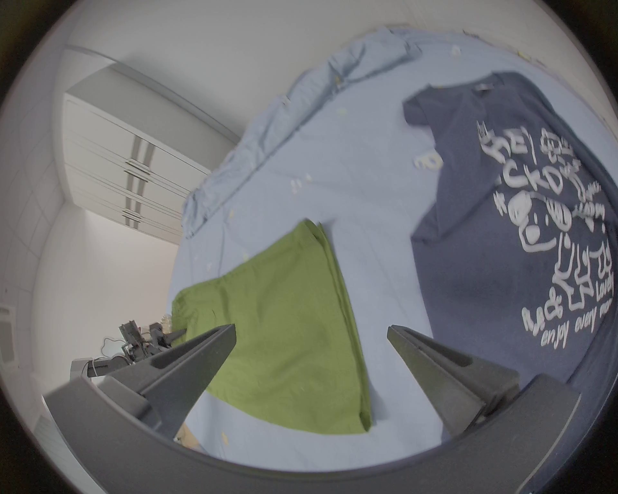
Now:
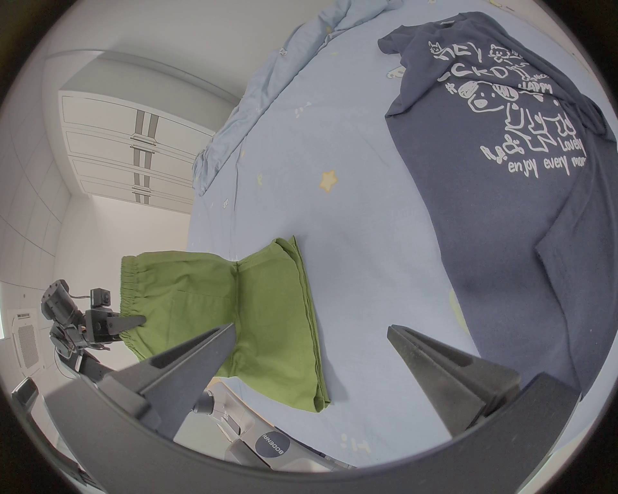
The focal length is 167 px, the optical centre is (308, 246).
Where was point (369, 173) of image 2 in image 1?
[381, 321]
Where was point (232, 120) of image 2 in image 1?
[225, 169]
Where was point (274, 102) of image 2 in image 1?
[270, 159]
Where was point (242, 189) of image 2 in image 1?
[226, 261]
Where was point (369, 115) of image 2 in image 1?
[388, 225]
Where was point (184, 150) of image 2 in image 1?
[178, 184]
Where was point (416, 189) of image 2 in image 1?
hidden
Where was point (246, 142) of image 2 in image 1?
[237, 200]
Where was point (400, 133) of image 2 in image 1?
[429, 271]
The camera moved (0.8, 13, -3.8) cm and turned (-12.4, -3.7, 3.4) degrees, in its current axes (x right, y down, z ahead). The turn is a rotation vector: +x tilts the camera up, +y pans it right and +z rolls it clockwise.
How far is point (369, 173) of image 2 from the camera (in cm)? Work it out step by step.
Same point in image 1: (381, 321)
Lens distortion: too large to triangulate
Estimated depth ≈ 19.7 cm
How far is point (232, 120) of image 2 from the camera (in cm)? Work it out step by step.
Same point in image 1: (225, 169)
Lens distortion: too large to triangulate
Estimated depth ≈ 58.0 cm
